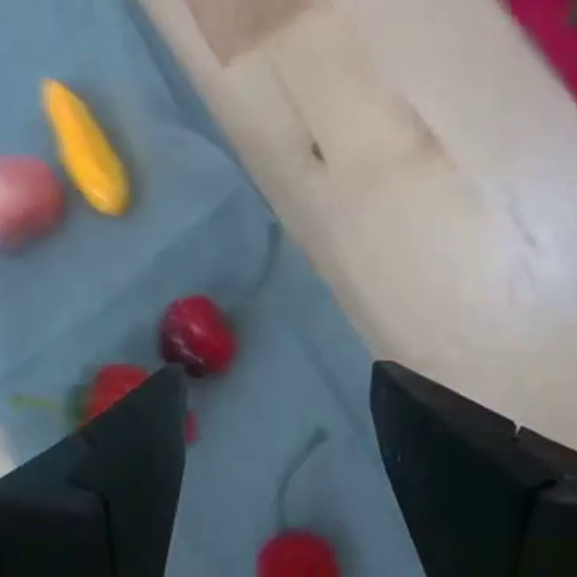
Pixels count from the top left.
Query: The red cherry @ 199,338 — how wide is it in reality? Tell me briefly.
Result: Maybe 0.021 meters.
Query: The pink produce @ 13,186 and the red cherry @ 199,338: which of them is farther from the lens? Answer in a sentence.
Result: I'd go with the pink produce.
